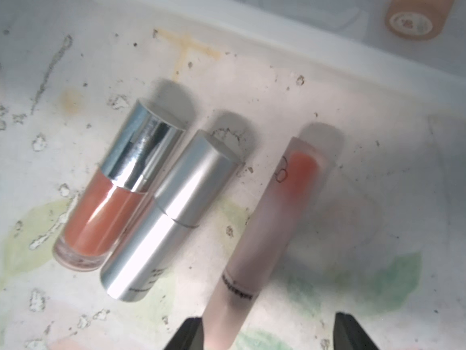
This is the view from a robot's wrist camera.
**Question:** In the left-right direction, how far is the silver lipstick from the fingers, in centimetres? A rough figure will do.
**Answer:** Left: 4 centimetres.

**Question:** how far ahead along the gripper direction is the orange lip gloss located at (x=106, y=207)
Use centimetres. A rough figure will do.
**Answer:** 3 centimetres.

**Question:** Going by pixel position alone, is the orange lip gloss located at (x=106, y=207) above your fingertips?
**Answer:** Yes.

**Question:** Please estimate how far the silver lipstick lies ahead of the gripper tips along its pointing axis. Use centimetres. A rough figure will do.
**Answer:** 3 centimetres.

